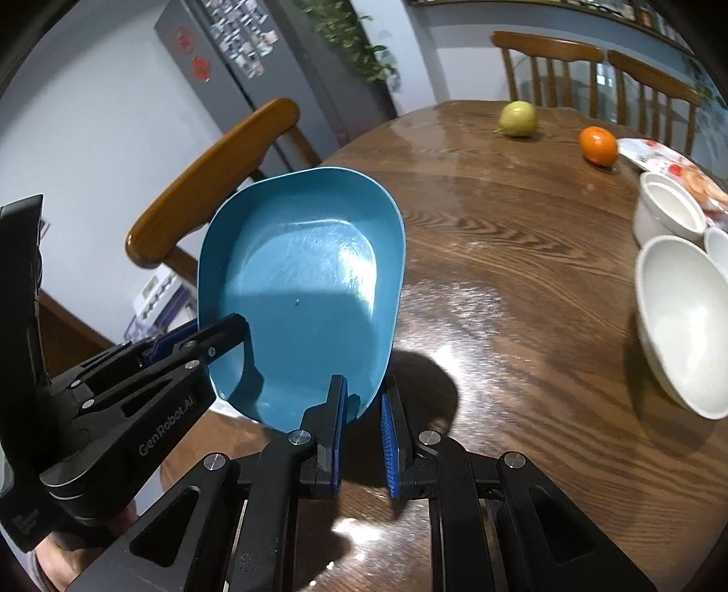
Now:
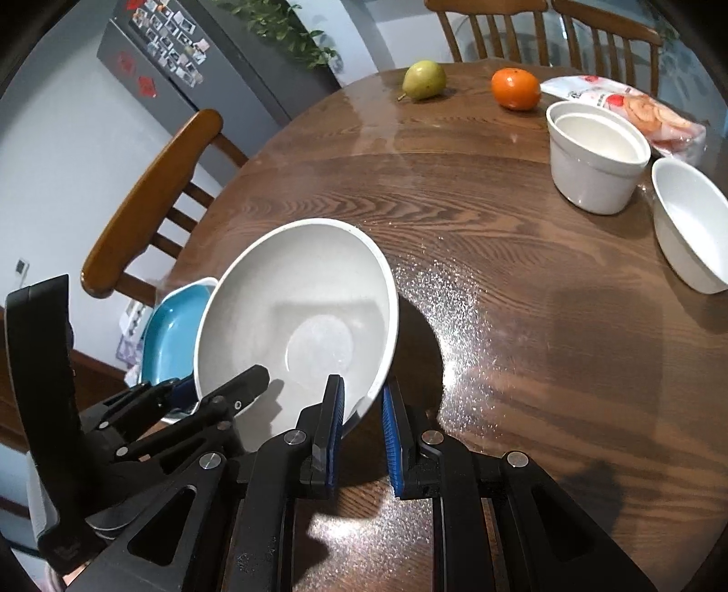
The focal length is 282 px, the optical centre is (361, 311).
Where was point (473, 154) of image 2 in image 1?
[569, 199]
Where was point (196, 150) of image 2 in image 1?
[269, 137]
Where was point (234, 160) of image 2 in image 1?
[306, 157]
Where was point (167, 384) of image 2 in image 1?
moved
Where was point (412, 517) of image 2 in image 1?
hidden
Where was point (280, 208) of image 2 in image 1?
hidden
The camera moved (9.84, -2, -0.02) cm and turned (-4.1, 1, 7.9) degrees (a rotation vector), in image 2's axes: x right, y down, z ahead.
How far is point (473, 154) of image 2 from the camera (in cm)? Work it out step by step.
Match in image 1: (569, 199)
Lens distortion: too large to triangulate
Depth ≈ 22.4 cm
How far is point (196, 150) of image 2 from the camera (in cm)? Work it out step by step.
Match in image 1: (269, 137)
Lens distortion: too large to triangulate
Depth ≈ 43.7 cm
